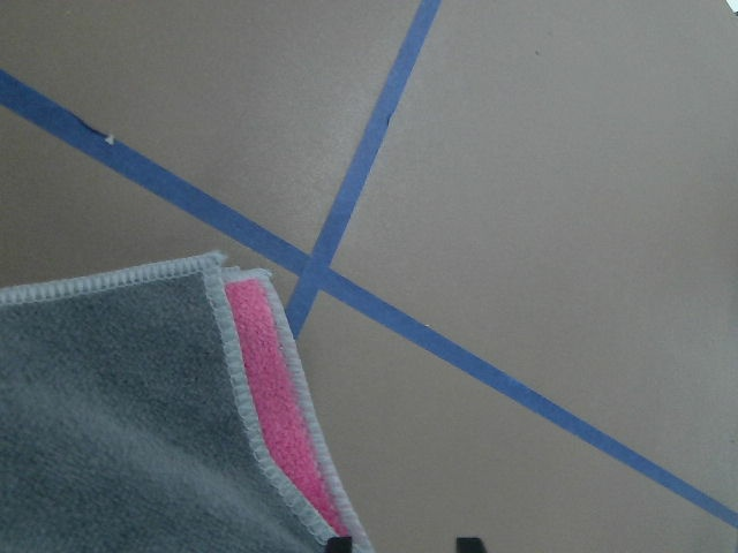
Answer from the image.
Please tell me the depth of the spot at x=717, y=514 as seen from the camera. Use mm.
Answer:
380 mm.
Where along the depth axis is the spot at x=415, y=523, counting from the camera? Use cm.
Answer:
24.3 cm.
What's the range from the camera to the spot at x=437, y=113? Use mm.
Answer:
275 mm.
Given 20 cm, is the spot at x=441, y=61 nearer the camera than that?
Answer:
No.
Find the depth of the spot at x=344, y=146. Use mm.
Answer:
243 mm.
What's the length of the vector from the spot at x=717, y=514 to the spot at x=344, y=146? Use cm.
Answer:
37.3 cm.
